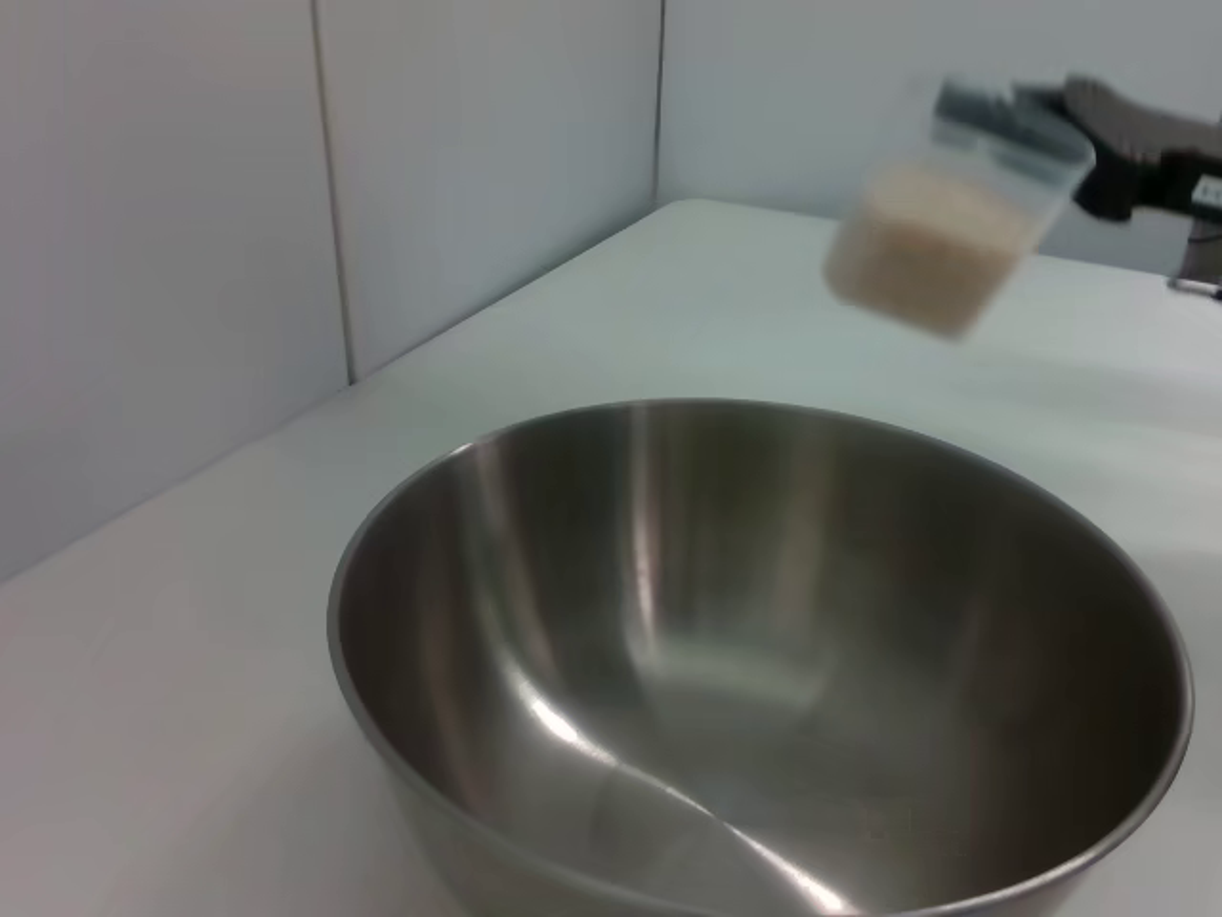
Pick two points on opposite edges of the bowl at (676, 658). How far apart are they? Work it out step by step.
Real size ≈ 20.6 cm
Opposite edges: (333, 659), (1184, 659)
Apparent size = 1184 - 333 = 851 px
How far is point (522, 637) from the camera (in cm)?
38.5
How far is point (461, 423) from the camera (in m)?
0.58
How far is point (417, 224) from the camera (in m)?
0.63
